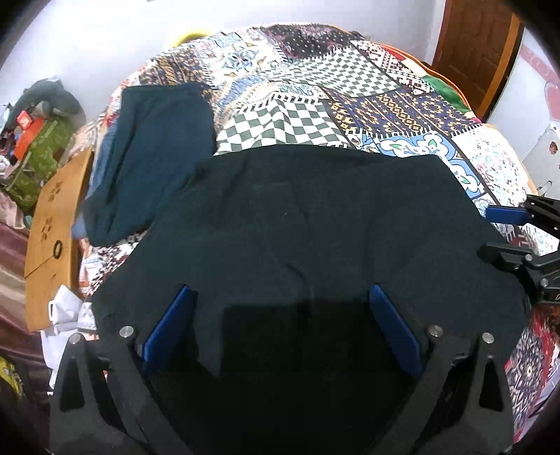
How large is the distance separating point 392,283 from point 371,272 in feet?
0.055

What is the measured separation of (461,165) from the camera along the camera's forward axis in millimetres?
208

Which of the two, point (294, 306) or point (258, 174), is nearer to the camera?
point (294, 306)

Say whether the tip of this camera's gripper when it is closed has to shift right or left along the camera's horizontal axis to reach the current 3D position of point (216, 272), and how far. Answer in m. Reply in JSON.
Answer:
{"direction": "left", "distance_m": 0.040}

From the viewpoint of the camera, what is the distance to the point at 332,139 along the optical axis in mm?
222

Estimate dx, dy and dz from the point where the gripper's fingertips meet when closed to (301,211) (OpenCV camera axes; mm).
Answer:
(14, -44, 10)

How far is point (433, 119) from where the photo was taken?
256mm

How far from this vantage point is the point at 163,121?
0.309 m

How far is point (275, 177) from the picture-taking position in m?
0.155

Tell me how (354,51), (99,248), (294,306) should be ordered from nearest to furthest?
(294,306)
(99,248)
(354,51)

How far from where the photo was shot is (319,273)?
0.123 metres

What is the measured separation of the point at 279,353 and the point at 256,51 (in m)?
0.601

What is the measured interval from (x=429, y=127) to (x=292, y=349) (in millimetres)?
353

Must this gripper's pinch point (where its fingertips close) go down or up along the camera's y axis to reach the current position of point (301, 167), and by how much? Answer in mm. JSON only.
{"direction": "up", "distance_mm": 79}

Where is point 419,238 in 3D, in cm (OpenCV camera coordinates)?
(10.0, 0.9, 13.1)

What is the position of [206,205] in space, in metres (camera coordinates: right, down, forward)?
(-0.055, -0.015, 0.155)

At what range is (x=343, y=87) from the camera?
0.337 meters

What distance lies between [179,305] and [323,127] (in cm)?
23.5

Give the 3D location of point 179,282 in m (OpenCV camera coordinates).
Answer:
(-0.068, 0.038, 0.130)

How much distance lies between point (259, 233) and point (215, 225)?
0.033 metres

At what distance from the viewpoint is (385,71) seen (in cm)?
33.4

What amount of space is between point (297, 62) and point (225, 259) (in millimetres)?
480

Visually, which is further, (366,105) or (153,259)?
(366,105)

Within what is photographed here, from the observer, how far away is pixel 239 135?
0.751ft

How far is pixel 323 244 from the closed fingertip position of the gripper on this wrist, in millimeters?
36

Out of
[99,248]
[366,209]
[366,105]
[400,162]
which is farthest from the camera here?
[366,105]

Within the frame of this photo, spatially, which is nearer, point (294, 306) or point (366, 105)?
point (294, 306)
